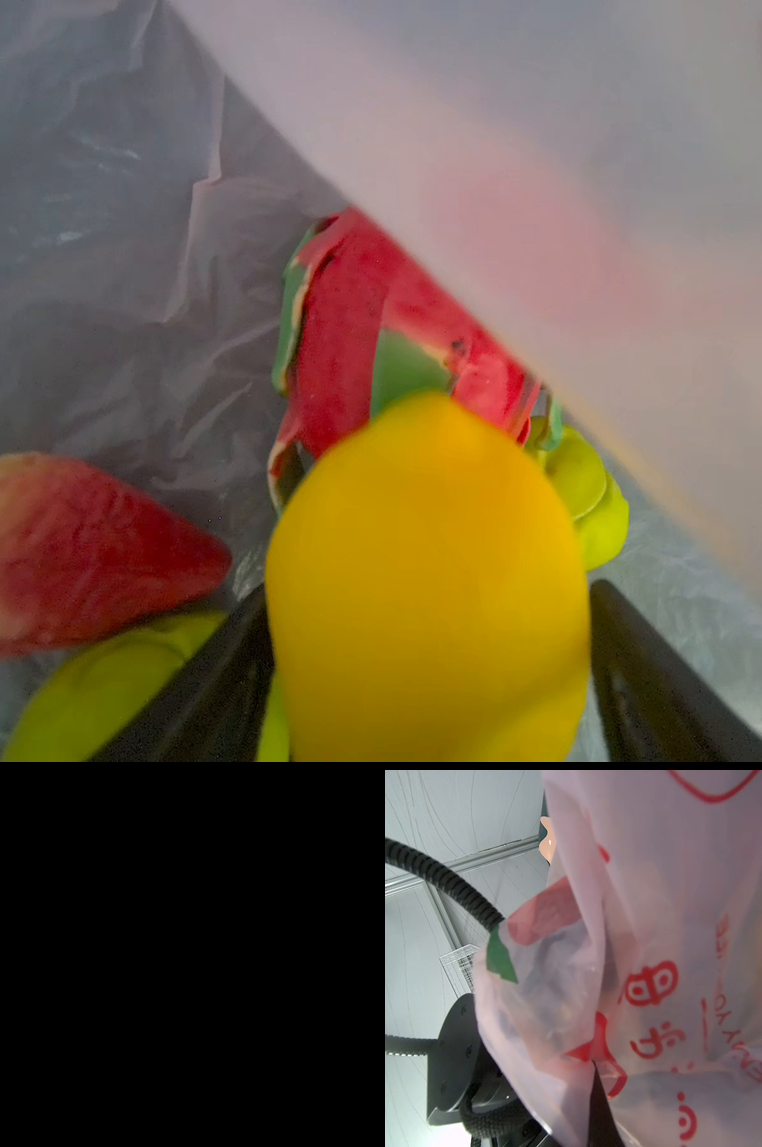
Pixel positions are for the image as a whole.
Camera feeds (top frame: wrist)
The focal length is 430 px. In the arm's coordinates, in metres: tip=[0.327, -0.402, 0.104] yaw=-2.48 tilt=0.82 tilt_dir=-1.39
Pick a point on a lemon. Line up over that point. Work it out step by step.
Lemon: at (423, 501)
Going straight down, the gripper lands at: (430, 619)
Error right in the image ~ -0.012 m
Error up in the image ~ 0.025 m
Image right, in the arm's axes = (cos(yaw), sin(yaw)) = (cos(-2.48), sin(-2.48)) = (-0.789, -0.614)
Image up, in the arm's axes = (-sin(yaw), cos(yaw)) = (0.614, -0.789)
Move = error right * image right + error up * image up = -0.012 * (-0.789, -0.614) + 0.025 * (0.614, -0.789) = (0.025, -0.012) m
Goal = tip + move = (0.327, -0.402) + (0.025, -0.012) = (0.352, -0.414) m
Length of the move = sqrt(0.025**2 + (-0.012)**2) = 0.028 m
Lined up already (within 0.02 m)? 0.028 >= 0.02, so no
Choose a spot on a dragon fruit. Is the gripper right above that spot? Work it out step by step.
Dragon fruit: at (357, 318)
Going straight down, the gripper lands at: (430, 619)
Error right in the image ~ -0.014 m
Error up in the image ~ 0.069 m
Image right, in the arm's axes = (cos(yaw), sin(yaw)) = (cos(-2.48), sin(-2.48)) = (-0.789, -0.614)
Image up, in the arm's axes = (-sin(yaw), cos(yaw)) = (0.614, -0.789)
Move = error right * image right + error up * image up = -0.014 * (-0.789, -0.614) + 0.069 * (0.614, -0.789) = (0.053, -0.046) m
Goal = tip + move = (0.327, -0.402) + (0.053, -0.046) = (0.380, -0.448) m
Length of the move = sqrt(0.053**2 + (-0.046)**2) = 0.070 m
Lined up (within 0.02 m)? 0.070 >= 0.02, so no
